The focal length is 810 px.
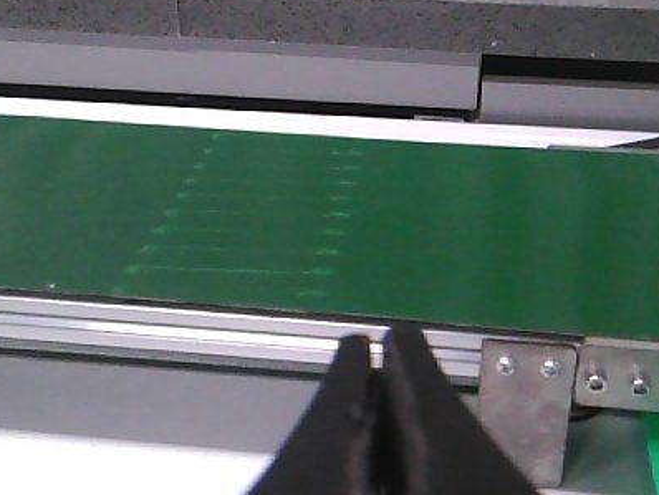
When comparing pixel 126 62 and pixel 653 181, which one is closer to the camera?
pixel 653 181

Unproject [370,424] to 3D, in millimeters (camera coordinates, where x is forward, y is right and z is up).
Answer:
(90, 4, -19)

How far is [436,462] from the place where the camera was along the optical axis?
81mm

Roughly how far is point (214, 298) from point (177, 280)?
0.02 metres

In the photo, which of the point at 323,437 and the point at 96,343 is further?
the point at 96,343

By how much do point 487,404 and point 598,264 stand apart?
7.4cm

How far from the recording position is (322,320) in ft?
0.99

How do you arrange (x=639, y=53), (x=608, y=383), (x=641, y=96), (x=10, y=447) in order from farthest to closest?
(x=641, y=96), (x=639, y=53), (x=10, y=447), (x=608, y=383)

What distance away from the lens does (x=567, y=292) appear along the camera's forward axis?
31.1 centimetres

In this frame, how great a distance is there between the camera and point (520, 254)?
1.093 feet

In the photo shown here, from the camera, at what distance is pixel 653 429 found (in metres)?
0.31

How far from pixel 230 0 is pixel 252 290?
32.0 cm

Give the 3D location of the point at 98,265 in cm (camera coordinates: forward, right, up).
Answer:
(33.1, -9.1, -0.7)

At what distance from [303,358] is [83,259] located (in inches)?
3.88

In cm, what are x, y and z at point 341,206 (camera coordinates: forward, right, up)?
(36.7, 0.6, 1.9)

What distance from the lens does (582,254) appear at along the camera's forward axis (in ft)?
1.09

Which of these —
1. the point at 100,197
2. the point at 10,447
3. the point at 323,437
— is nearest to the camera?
the point at 323,437

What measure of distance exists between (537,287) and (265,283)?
4.12 inches

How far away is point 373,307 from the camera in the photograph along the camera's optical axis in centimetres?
30.6

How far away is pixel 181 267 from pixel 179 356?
0.03 metres

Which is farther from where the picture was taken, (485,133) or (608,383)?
(485,133)

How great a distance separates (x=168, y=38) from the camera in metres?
0.60

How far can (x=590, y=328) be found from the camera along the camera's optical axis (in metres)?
0.29
